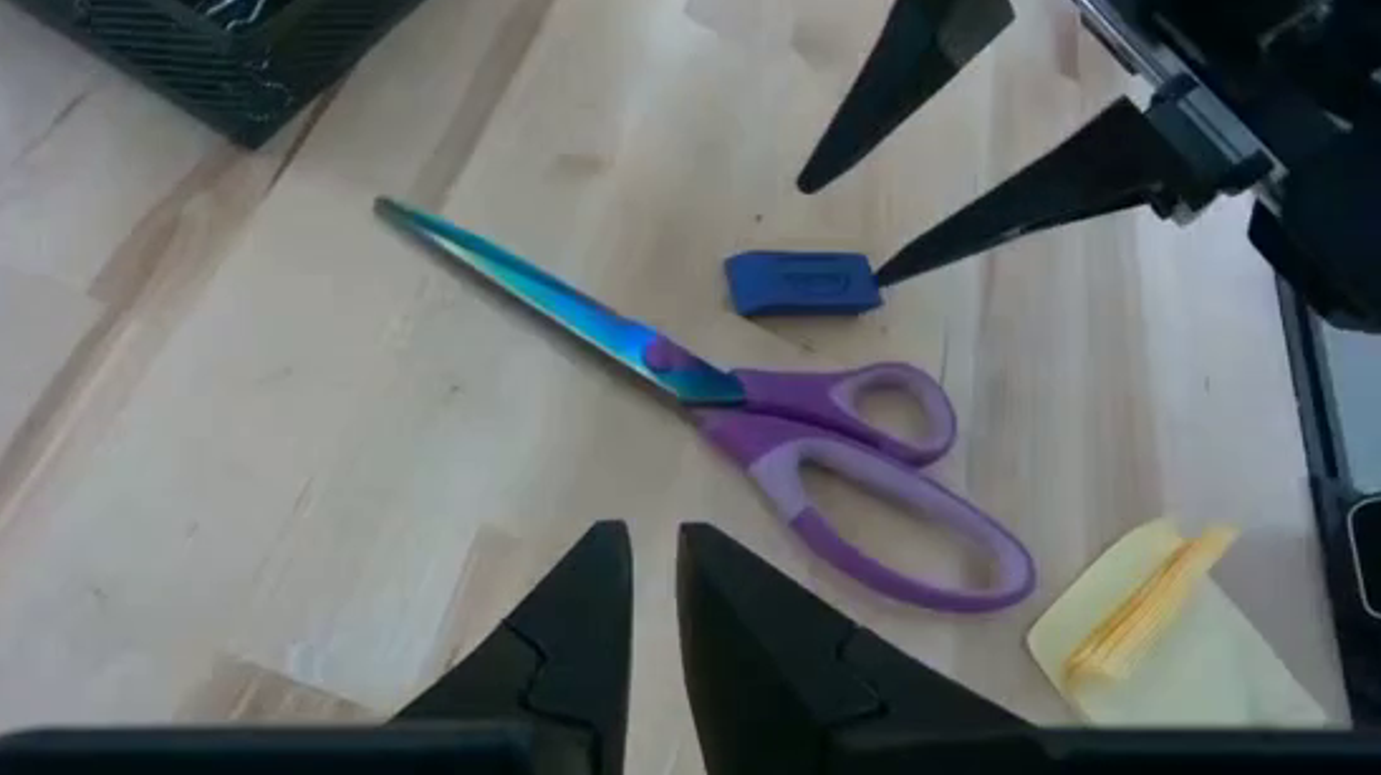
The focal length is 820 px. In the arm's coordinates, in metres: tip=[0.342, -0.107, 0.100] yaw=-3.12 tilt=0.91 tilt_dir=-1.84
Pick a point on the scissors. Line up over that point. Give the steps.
Scissors: pixel (781, 430)
Spot straight below the gripper: (488, 683)
Offset right in the picture ≈ 0.076 m
Offset up in the picture ≈ 0.070 m
Picture right, in the arm's axes = (cos(yaw), sin(yaw)) = (cos(-3.12), sin(-3.12)) = (-1.000, -0.022)
Picture up, in the arm's axes = (-sin(yaw), cos(yaw)) = (0.022, -1.000)
Move = offset right * picture right + offset up * picture up = 0.076 * (-1.000, -0.022) + 0.070 * (0.022, -1.000) = (-0.074, -0.072) m
Target = tip + move = (0.342, -0.107) + (-0.074, -0.072) = (0.268, -0.179) m
Distance to move = sqrt((-0.074)^2 + (-0.072)^2) = 0.103 m
Lined up before moving (within 0.02 m)? 0.103 >= 0.02, so no
